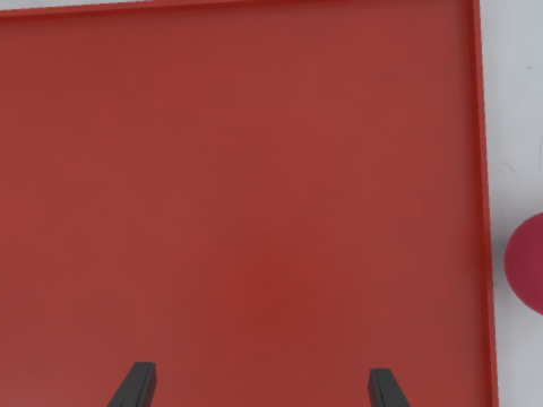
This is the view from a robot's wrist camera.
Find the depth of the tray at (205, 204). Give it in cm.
25.2
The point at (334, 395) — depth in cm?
25.6
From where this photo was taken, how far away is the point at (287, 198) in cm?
25.1
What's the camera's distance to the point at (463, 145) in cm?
24.9
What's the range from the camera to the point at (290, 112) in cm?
24.9
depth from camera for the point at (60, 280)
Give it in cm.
25.4
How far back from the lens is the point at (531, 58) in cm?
25.0
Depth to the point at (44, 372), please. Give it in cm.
25.6
